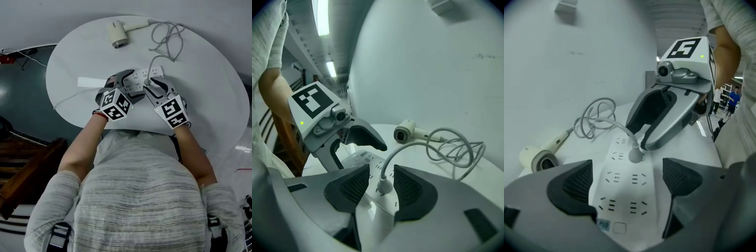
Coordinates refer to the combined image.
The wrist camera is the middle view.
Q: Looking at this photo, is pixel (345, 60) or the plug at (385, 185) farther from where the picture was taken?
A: pixel (345, 60)
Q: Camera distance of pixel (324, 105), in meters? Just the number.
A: 0.103
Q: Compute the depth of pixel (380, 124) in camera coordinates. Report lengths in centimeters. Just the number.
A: 54.4
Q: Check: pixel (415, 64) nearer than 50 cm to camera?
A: Yes.
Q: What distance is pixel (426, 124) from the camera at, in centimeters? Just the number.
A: 31.8
